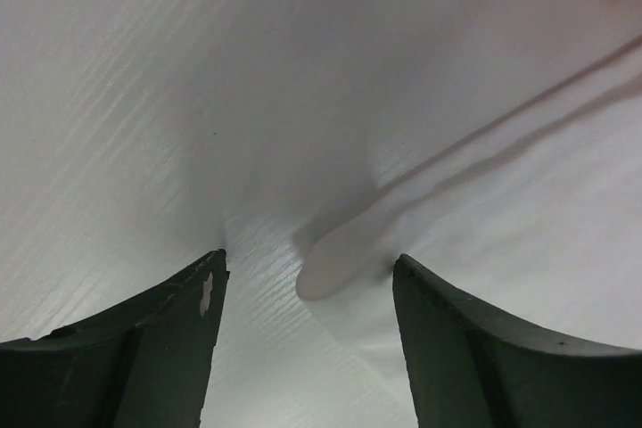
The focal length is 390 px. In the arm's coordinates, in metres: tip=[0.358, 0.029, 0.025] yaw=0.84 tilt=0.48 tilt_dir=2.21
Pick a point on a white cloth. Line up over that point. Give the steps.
White cloth: at (456, 178)
Where the gripper would land: (304, 256)
Gap right in the image ≈ 0.057 m
Gap up in the image ≈ 0.032 m
Image right, in the arm's axes = (cos(yaw), sin(yaw)) = (cos(0.84), sin(0.84)) = (0.667, 0.745)
Image up, in the arm's axes = (-sin(yaw), cos(yaw)) = (-0.745, 0.667)
Move = gap right × image right + gap up × image up = 0.057 × (0.667, 0.745) + 0.032 × (-0.745, 0.667) = (0.014, 0.064) m
Target = tip + move = (0.358, 0.029) + (0.014, 0.064) = (0.372, 0.093) m
Distance to move = √(0.014² + 0.064²) = 0.066 m
Already lined up (within 0.02 m)? 0.066 ≥ 0.02, so no
